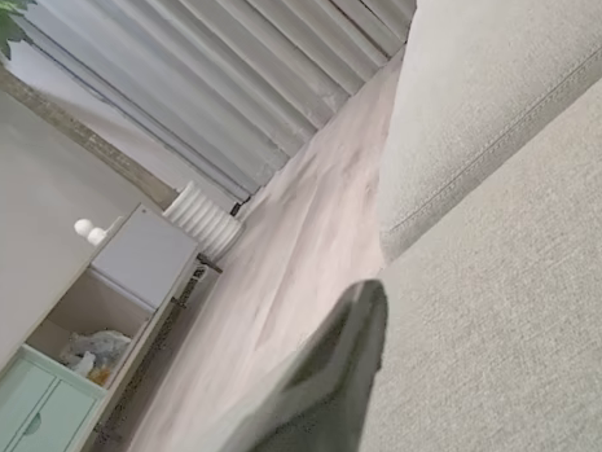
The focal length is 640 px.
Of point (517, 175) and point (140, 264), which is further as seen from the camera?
point (140, 264)

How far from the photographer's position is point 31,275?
3.157 metres

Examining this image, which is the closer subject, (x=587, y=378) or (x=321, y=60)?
(x=587, y=378)

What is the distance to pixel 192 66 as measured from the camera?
4026mm

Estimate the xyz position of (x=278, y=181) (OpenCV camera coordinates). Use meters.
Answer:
(-0.111, -0.249, 3.868)

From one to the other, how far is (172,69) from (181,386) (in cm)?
217.6

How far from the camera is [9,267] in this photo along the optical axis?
10.227 ft

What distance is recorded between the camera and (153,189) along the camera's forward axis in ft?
12.154

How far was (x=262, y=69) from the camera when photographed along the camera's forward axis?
394.0 cm

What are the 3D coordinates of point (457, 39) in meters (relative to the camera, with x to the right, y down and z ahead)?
(0.192, -0.238, 0.798)

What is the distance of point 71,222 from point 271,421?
355.3cm

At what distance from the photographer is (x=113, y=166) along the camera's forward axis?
3.647 m

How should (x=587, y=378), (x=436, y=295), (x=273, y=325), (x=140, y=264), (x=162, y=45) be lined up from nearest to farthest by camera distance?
(x=587, y=378), (x=436, y=295), (x=273, y=325), (x=140, y=264), (x=162, y=45)

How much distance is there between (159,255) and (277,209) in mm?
558

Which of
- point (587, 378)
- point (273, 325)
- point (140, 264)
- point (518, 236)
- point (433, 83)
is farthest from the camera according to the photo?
point (140, 264)

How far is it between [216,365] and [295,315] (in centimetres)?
48.6

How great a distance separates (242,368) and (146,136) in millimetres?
2553

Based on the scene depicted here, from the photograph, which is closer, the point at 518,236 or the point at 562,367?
the point at 562,367

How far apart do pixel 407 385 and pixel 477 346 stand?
0.046 m

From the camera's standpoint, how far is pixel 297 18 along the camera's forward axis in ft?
12.310

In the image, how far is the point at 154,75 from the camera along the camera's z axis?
411.1cm

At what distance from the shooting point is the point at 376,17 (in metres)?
3.634

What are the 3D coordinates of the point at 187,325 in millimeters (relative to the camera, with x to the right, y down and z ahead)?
(-489, 454, 3156)
